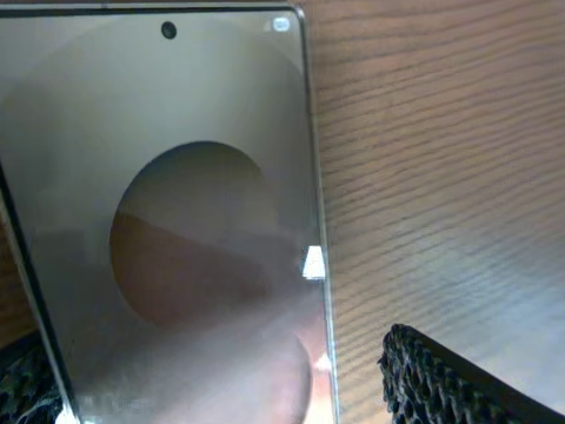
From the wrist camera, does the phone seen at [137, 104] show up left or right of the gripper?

The phone? left.

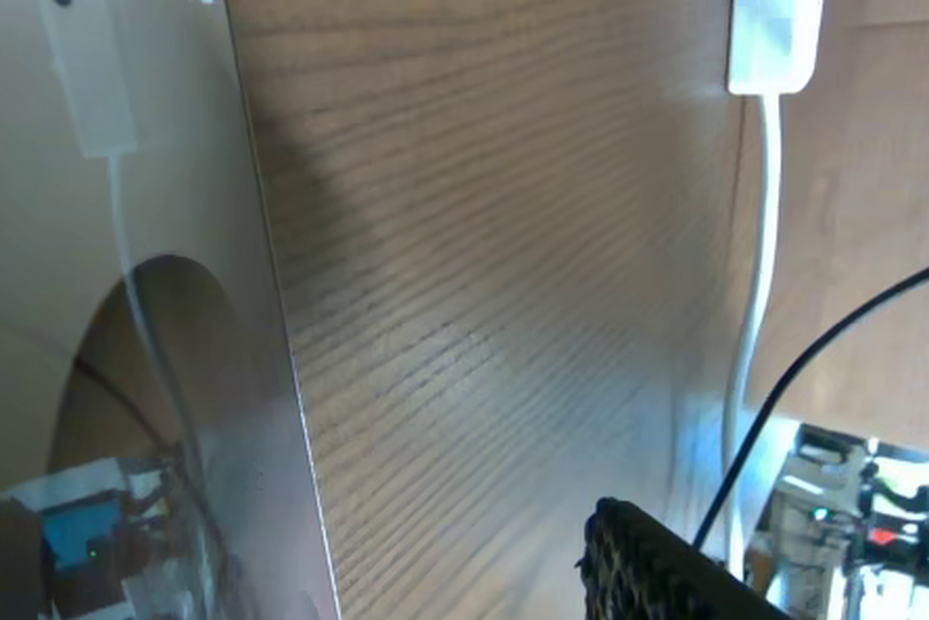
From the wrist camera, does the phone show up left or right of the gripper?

The phone? left.

